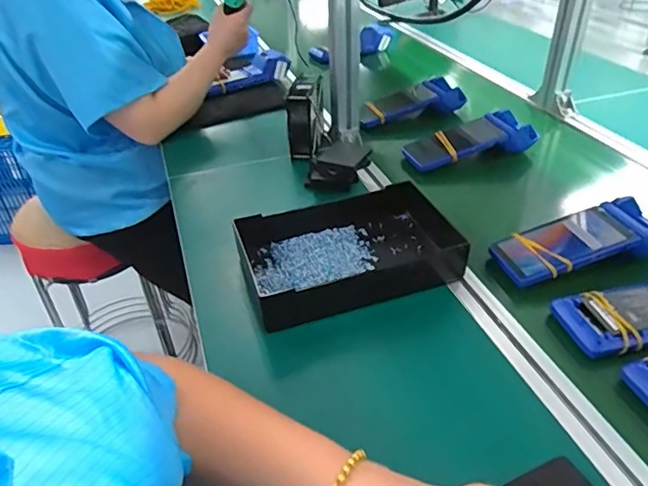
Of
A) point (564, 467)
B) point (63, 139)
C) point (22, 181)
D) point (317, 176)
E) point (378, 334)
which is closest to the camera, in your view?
point (564, 467)

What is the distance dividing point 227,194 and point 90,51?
331 mm

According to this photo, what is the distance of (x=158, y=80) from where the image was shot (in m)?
0.952

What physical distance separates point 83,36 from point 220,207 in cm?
35.9

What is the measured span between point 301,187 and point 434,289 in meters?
0.315

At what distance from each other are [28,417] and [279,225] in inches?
18.20

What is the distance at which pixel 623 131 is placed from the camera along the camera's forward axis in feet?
3.483

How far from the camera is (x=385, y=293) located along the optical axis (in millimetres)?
620

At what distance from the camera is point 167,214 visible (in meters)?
1.089

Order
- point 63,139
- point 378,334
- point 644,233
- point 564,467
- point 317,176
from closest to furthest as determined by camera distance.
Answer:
1. point 564,467
2. point 378,334
3. point 644,233
4. point 317,176
5. point 63,139

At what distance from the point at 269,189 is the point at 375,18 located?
0.901 metres

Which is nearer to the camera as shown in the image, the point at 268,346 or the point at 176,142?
the point at 268,346

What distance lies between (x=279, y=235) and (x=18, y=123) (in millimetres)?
636

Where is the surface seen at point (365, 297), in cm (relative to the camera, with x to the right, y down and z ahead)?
(4.8, 6.4, 61.1)

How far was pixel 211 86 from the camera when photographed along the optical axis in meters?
1.109

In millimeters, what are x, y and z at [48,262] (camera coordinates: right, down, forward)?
(-592, 42, 1133)

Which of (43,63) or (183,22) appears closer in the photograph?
(43,63)

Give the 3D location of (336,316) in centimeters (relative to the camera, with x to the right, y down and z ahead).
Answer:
(1.5, 8.5, 60.9)

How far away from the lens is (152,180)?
1.037m

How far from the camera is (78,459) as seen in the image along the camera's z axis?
24.1 centimetres

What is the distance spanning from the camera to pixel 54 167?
987mm

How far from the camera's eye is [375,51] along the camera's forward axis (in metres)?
1.396

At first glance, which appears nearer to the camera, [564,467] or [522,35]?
[564,467]
